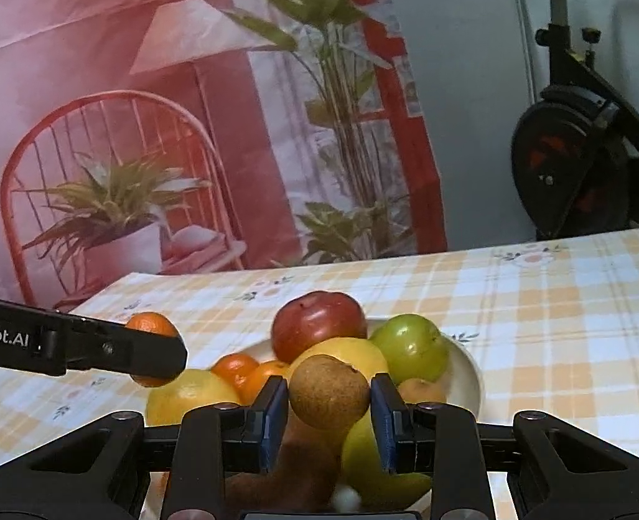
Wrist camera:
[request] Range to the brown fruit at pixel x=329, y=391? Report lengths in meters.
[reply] 0.135 meters
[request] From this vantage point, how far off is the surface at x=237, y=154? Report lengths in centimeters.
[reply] 83.5 centimeters
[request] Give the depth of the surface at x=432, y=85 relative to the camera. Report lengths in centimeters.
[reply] 141.9 centimeters
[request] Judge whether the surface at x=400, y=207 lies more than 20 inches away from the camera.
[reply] yes
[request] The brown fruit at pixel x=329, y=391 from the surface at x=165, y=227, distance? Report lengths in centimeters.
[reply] 71.3 centimeters
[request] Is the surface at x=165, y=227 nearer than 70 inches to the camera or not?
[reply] yes
